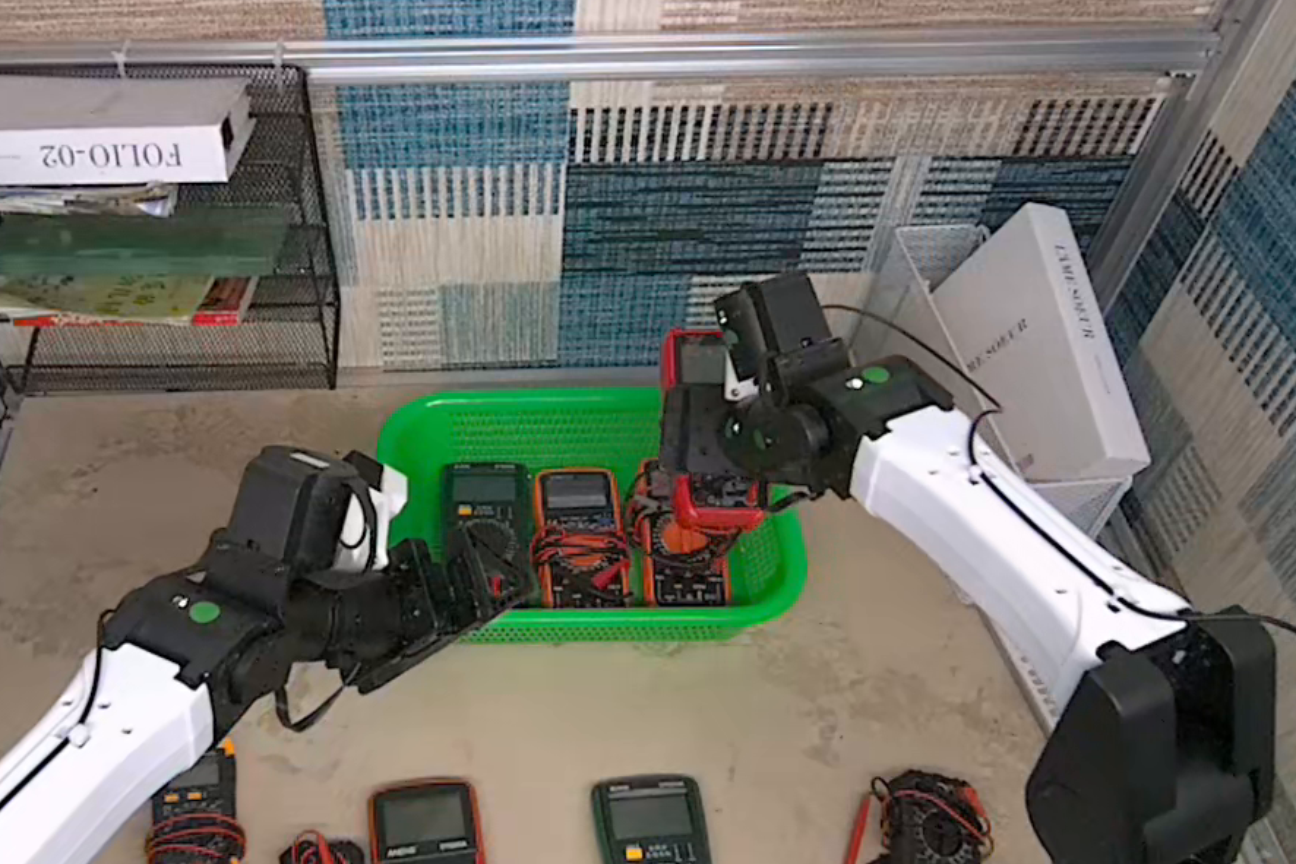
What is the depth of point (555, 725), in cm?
97.5
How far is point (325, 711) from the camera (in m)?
0.680
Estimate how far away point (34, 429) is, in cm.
120.5
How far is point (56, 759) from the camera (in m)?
0.495
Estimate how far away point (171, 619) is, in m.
0.570
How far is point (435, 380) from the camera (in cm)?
126.4
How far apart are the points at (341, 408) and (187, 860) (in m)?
0.523
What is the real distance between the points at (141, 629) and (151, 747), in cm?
6.9
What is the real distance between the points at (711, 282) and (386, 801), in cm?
64.6
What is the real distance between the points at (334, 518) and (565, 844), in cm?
40.0
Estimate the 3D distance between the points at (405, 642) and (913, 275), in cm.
67.2
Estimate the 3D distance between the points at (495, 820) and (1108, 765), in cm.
52.0
